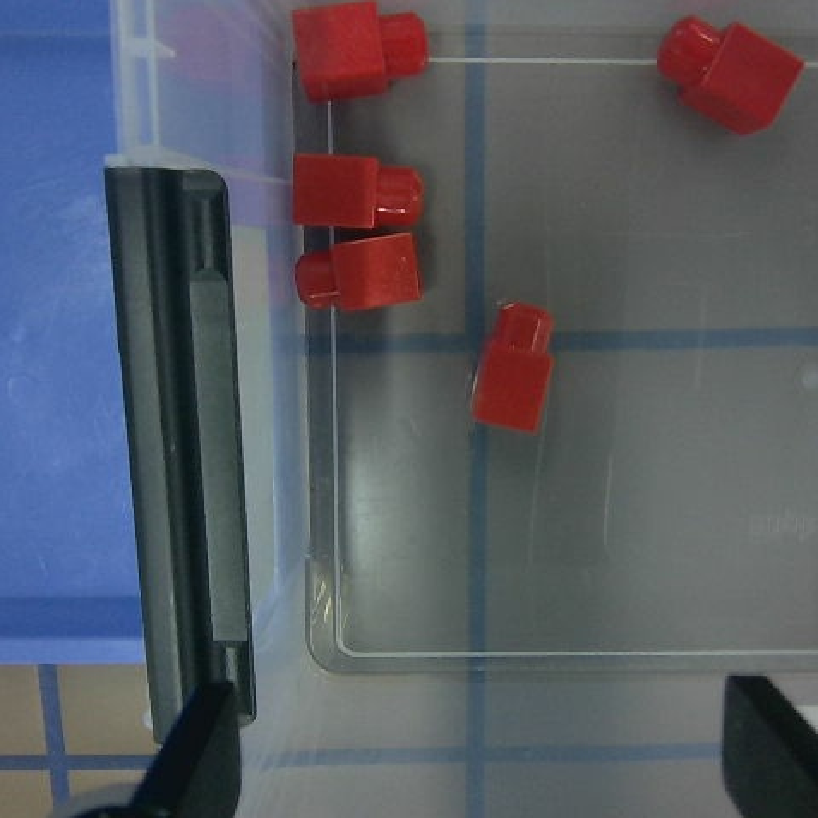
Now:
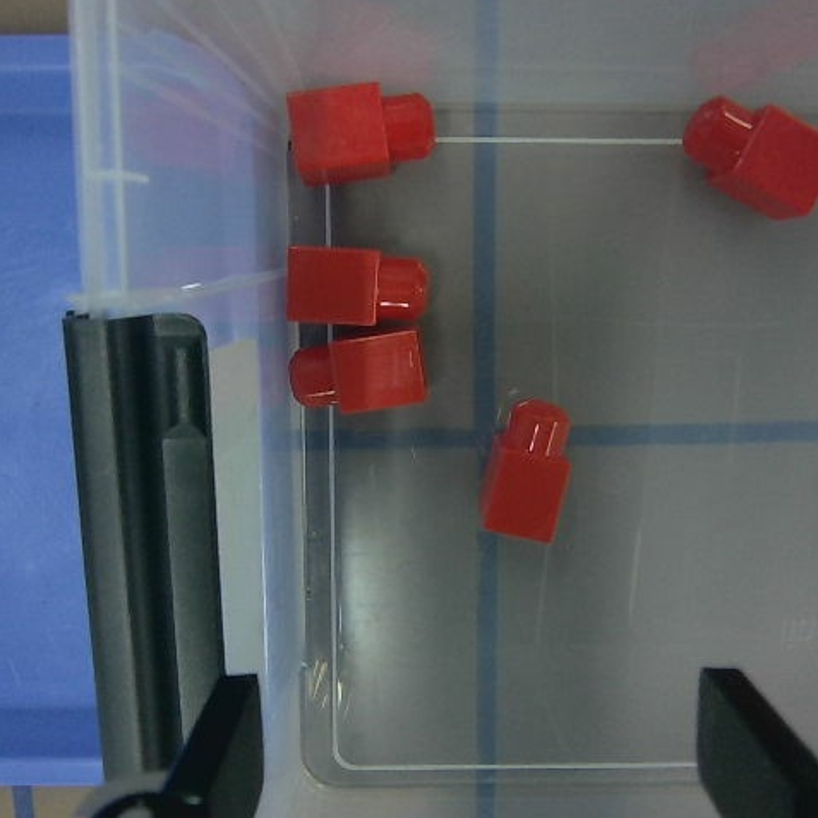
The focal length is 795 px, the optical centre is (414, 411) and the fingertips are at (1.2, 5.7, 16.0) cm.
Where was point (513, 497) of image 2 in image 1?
[501, 391]
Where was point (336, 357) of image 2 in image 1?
[338, 258]
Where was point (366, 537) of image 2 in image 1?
[366, 435]
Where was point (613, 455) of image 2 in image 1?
[592, 359]
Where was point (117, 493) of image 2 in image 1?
[151, 322]
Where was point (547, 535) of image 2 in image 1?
[534, 425]
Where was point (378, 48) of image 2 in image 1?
out of view
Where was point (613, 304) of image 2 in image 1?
[592, 216]
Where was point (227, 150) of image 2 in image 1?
[239, 55]
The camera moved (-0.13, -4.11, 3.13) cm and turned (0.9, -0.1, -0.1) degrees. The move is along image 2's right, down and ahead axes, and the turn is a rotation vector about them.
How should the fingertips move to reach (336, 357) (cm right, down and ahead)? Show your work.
Same point in image 1: (338, 258)
Lens distortion: small
Corrected for the turn = (338, 258) rotated by (-0.9, 0.1, 0.1) degrees = (340, 271)
Parallax in y = 271 - 357 = -86 px
Pixels from centre = 271 - 411 = -140 px
Depth = (focal length · move down - pixels from centre · move ahead) / parallax = (795 · (-4.11) - (-140) · 3.13) / (-86) = (-3267.45 - (-438.2)) / (-86) = -2829.25 / (-86) = 32.9 cm
Right of the camera = (x - centre x) · depth / focal length = (336 - 414) · 32.9 / 795 = -3.2 cm
Down from the camera = (y - centre y) · depth / focal length = (357 - 411) · 32.9 / 795 = -2.2 cm
From the fingertips = (right, down, depth) - fingertips = (-3.2, -2.2, 32.9) - (1.2, 5.7, 16.0) = (-4.4, -7.9, 16.9) cm
Would the fingertips close on that exact spot? no
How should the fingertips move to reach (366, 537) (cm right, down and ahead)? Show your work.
Same point in image 1: (366, 435)
Lens distortion: small
Corrected for the turn = (366, 435) rotated by (-0.9, 0.1, 0.1) degrees = (367, 447)
Parallax in y = 447 - 537 = -90 px
Pixels from centre = 447 - 411 = 36 px
Depth = (focal length · move down - pixels from centre · move ahead) / parallax = (795 · (-4.11) - 36 · 3.13) / (-90) = (-3267.45 - 112.68) / (-90) = -3380.13 / (-90) = 37.6 cm
Right of the camera = (x - centre x) · depth / focal length = (366 - 414) · 37.6 / 795 = -2.3 cm
Down from the camera = (y - centre y) · depth / focal length = (537 - 411) · 37.6 / 795 = 6.0 cm
From the fingertips = (right, down, depth) - fingertips = (-2.3, 6.0, 37.6) - (1.2, 5.7, 16.0) = (-3.5, 0.3, 21.6) cm
Would the fingertips close on that exact spot? no
